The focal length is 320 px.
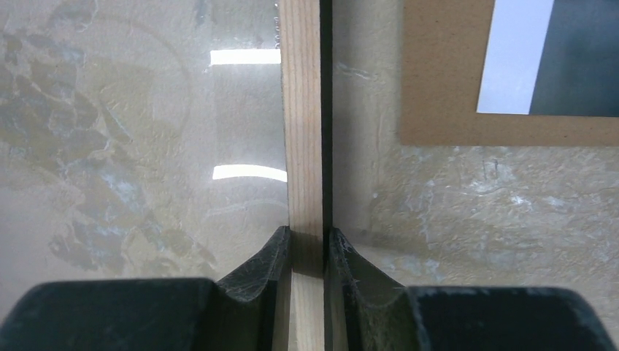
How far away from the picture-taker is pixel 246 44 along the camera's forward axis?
0.432ft

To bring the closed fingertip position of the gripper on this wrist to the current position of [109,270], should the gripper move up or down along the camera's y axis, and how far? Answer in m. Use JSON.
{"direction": "down", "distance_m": 0.033}

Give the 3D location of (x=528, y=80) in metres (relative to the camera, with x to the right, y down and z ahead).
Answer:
(0.074, -0.035, 0.109)

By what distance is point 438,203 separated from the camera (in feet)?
0.45

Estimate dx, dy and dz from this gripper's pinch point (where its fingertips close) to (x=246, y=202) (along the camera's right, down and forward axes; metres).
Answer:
(-0.033, -0.015, 0.012)

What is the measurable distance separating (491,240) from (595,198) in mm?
40

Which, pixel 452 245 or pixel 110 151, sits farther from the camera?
pixel 110 151

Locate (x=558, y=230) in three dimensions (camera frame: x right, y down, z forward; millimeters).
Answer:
(99, 21, 128)

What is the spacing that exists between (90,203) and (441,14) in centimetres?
20.9

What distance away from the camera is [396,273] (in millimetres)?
154

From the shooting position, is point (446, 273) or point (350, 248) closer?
point (350, 248)

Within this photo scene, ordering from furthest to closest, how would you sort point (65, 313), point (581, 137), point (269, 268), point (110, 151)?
point (110, 151)
point (581, 137)
point (269, 268)
point (65, 313)

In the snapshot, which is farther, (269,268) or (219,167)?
(219,167)

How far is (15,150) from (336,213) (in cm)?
19.6

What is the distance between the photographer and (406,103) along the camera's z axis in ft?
0.40

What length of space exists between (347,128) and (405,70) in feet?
0.10

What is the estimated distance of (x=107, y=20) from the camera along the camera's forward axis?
0.14m

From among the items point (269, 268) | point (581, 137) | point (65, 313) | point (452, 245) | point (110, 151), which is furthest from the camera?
point (110, 151)

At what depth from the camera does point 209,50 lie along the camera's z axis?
5.37 inches

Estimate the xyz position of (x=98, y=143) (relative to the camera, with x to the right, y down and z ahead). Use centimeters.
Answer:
(-11.8, -2.0, 17.0)

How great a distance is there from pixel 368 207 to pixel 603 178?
8.9 centimetres

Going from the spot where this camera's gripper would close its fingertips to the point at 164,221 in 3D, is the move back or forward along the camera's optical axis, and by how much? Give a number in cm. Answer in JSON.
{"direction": "forward", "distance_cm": 3.0}

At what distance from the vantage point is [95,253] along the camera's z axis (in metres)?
0.20

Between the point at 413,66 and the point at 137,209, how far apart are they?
16.3cm

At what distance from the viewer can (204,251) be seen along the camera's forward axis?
17.9 centimetres

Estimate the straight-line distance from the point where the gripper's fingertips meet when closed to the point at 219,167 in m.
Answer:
0.06

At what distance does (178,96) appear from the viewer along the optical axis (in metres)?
0.15
